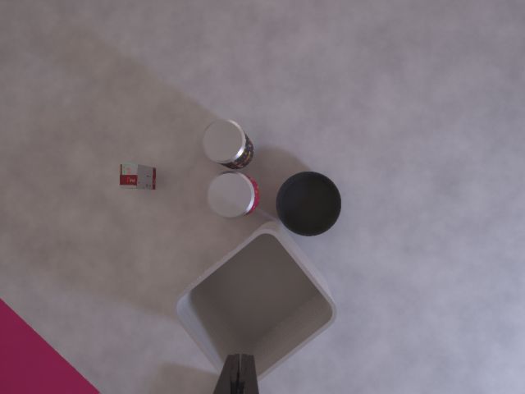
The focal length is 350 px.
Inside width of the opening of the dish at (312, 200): 106 mm
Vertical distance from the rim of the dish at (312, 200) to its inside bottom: 33 mm
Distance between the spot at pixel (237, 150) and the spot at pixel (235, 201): 76 mm
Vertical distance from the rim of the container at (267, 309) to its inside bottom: 147 mm
